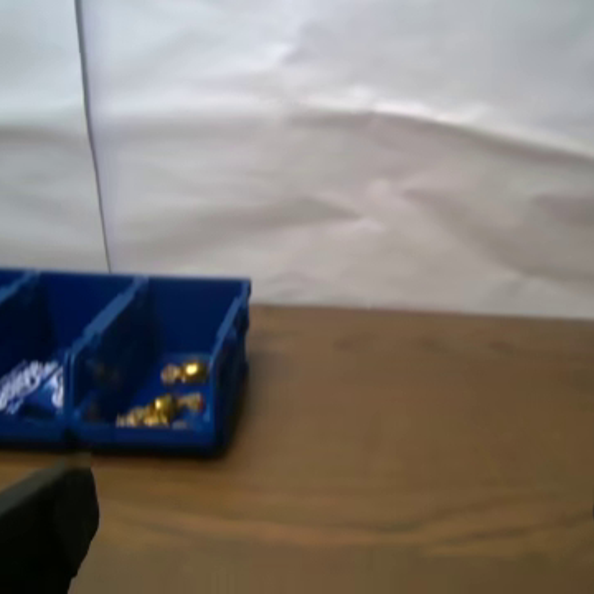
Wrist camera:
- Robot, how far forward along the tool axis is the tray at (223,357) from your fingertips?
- Around 24.9 centimetres to go.
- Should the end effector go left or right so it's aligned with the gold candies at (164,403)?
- Confirmed: left.
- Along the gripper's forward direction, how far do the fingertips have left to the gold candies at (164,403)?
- About 25.3 centimetres, forward only.
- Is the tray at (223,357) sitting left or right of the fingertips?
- I'm going with left.
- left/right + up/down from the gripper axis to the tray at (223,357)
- Aligning the claw with the tray at (223,357) in the end effector's frame takes 9.8 centimetres to the left and 14.6 centimetres down.
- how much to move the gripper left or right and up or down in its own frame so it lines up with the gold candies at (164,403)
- Go 15.0 centimetres to the left and 19.3 centimetres down.
